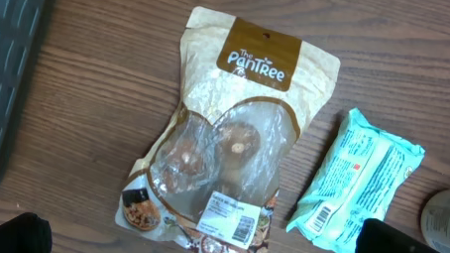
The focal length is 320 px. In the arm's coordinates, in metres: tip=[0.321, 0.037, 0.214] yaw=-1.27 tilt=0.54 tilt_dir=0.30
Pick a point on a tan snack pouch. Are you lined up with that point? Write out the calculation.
Tan snack pouch: at (197, 197)
Where the gripper would land: (199, 174)
Gap right in the image: about -0.002 m
Gap up in the image: about -0.019 m
Image right, in the arm's axes = (cos(yaw), sin(yaw)) = (cos(-1.27), sin(-1.27)) = (0.296, -0.955)
Image up, in the arm's axes = (-sin(yaw), cos(yaw)) = (0.955, 0.296)
Move = gap right * image right + gap up * image up = -0.002 * (0.296, -0.955) + (-0.019) * (0.955, 0.296) = (-0.019, -0.004) m
New position = tip + move = (0.321, 0.037) + (-0.019, -0.004) = (0.302, 0.033) m
Length of the move = sqrt((-0.019)^2 + (-0.004)^2) = 0.019 m
Lined up (within 0.02 m)? 0.019 < 0.02, so yes
